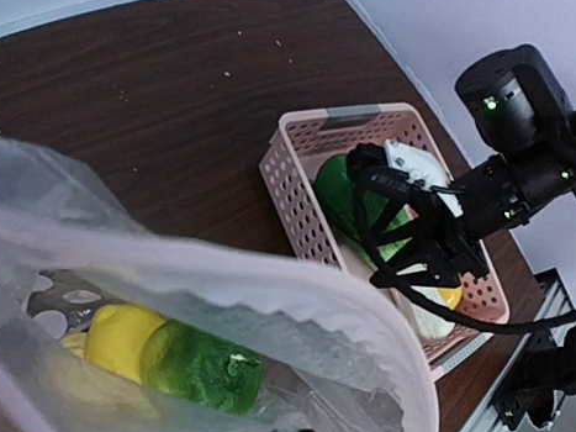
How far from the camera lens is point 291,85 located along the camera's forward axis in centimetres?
54.0

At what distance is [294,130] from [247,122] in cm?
8.5

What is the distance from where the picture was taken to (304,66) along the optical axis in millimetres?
566

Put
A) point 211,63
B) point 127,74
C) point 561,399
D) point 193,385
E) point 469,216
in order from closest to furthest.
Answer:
point 193,385 < point 469,216 < point 127,74 < point 211,63 < point 561,399

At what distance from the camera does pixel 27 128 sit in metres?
0.365

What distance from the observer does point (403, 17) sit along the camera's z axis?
0.680 meters

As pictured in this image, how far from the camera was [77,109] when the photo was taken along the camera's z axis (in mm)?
396

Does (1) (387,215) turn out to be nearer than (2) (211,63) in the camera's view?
Yes

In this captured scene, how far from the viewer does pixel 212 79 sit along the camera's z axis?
0.488 m

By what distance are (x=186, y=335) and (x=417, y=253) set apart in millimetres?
217

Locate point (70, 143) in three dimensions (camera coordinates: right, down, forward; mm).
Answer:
(-221, -75, 380)

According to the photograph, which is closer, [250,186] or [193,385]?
[193,385]

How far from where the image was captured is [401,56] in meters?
0.721

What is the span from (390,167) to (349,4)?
533 mm

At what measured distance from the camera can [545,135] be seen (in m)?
0.255

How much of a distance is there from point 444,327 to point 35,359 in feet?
1.301

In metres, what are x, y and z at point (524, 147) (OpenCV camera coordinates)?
(0.176, -0.052, 0.273)

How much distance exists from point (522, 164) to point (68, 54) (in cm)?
47.9

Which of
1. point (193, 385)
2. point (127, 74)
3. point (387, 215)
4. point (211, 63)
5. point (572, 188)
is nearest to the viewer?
point (193, 385)

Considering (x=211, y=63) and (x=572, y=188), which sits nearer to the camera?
(x=572, y=188)

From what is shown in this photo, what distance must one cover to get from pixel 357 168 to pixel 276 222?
16.5cm

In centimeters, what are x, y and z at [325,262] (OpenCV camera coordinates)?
(3.6, 4.5, 39.9)

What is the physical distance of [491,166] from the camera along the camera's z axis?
1.010ft
